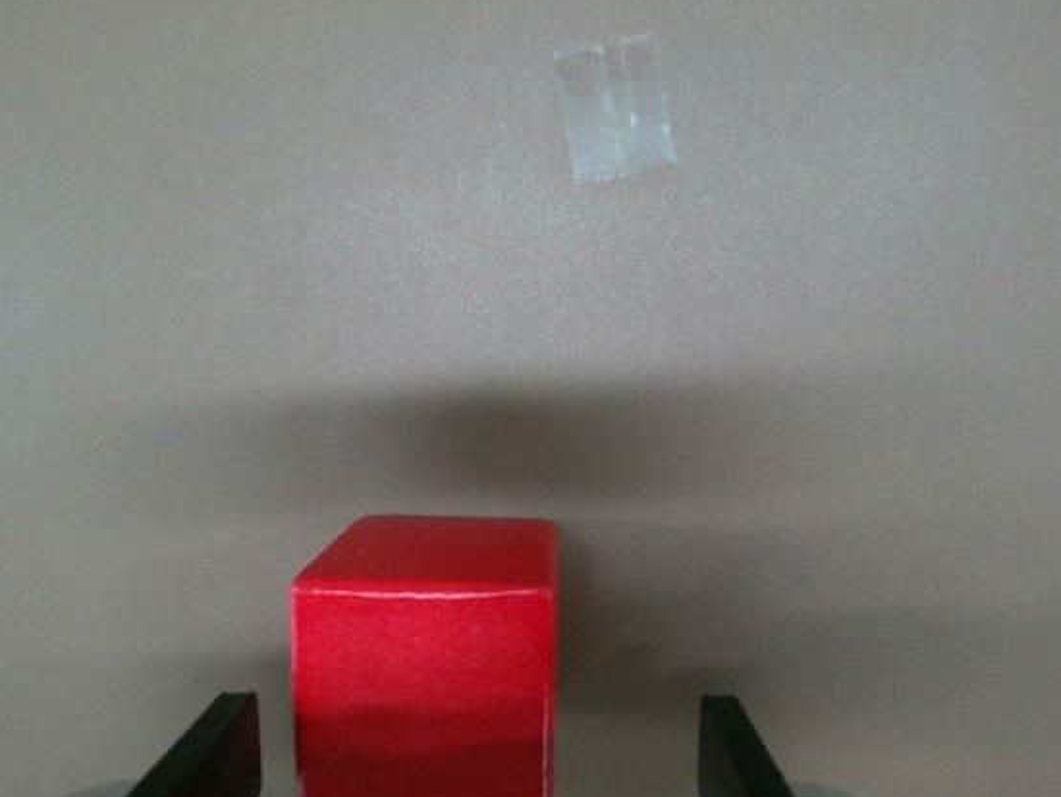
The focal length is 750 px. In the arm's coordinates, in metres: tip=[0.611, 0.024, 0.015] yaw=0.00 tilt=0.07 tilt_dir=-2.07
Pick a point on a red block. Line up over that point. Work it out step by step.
Red block: pixel (423, 662)
Going straight down, the gripper lands at: (482, 711)
Gap right in the picture ≈ -0.007 m
Gap up in the picture ≈ 0.026 m
Picture right, in the arm's axes = (cos(yaw), sin(yaw)) = (cos(0.00), sin(0.00)) = (1.000, 0.000)
Picture up, in the arm's axes = (-sin(yaw), cos(yaw)) = (0.000, 1.000)
Move = gap right · picture right + gap up · picture up = -0.007 · (1.000, 0.000) + 0.026 · (0.000, 1.000) = (-0.007, 0.026) m
Goal = tip + move = (0.611, 0.024) + (-0.007, 0.026) = (0.604, 0.050) m
Length of the move = √((-0.007)² + 0.026²) = 0.027 m
Lined up to begin with (within 0.02 m)? 0.027 ≥ 0.02, so no
